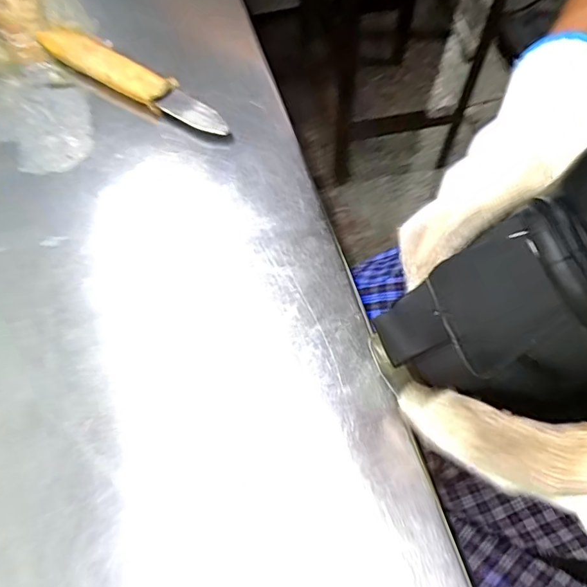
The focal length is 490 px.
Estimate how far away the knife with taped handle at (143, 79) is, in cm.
34.5
